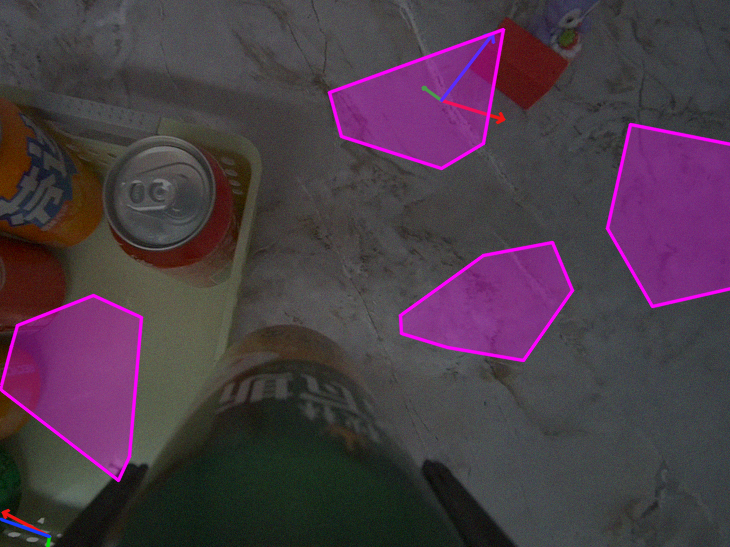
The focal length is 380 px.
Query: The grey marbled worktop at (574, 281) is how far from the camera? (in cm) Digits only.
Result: 33.7
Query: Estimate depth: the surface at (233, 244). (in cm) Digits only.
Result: 21.2
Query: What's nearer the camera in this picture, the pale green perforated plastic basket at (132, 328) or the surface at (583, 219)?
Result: pale green perforated plastic basket at (132, 328)
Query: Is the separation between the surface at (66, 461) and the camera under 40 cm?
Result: yes
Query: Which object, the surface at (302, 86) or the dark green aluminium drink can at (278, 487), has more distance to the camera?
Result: surface at (302, 86)
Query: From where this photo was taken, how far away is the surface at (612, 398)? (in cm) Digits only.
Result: 33.1
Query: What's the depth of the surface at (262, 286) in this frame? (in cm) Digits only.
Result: 28.6
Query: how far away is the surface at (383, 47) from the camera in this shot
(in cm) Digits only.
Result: 32.9
